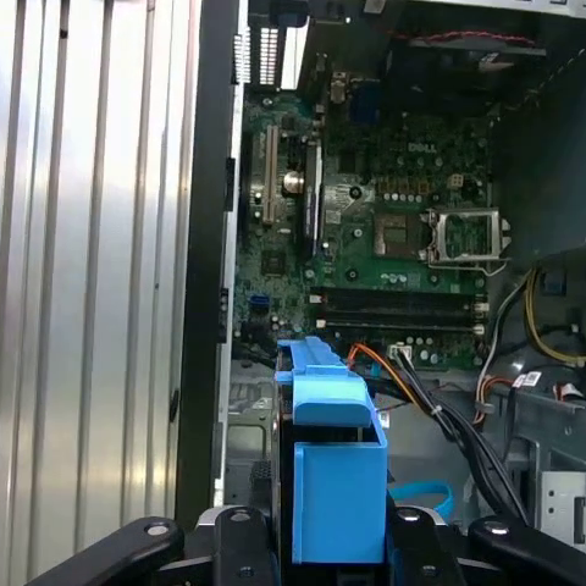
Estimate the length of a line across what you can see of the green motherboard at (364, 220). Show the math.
Real size ≈ 19.6 cm
Edge pixels: (358, 339), (370, 125)
Size in pixels = sqrt((370 - 358)^2 + (339 - 125)^2) = 214 px
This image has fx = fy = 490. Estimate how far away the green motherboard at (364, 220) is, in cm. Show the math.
Depth = focal length * real size / size in pixels = 490 * 19.6 / 214 = 44.9 cm
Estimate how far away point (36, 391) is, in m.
0.436
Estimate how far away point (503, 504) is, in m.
0.328
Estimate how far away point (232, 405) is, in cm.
43.9
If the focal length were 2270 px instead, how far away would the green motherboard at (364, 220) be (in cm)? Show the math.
Depth = focal length * real size / size in pixels = 2270 * 19.6 / 214 = 207.9 cm
